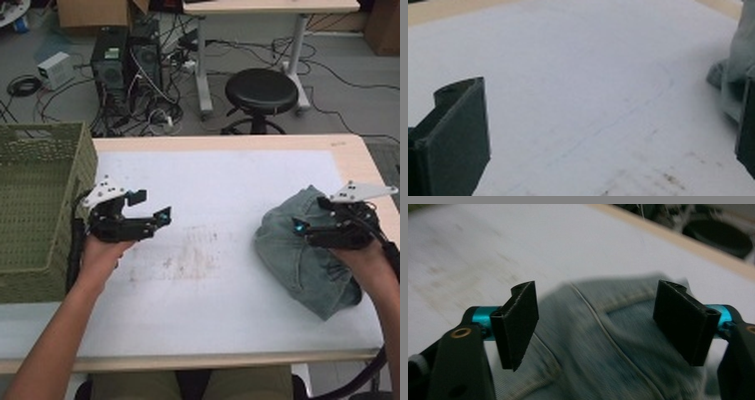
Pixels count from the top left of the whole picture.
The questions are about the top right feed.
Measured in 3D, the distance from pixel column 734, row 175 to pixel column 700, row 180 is 2.9 centimeters.
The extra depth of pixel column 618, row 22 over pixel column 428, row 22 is 6.9 centimeters.
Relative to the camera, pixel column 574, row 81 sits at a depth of 31.4 centimeters.
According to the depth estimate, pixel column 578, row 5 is 43.5 centimeters from the camera.
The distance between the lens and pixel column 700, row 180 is 24.9 centimeters.
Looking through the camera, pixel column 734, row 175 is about 25.9 centimeters away.
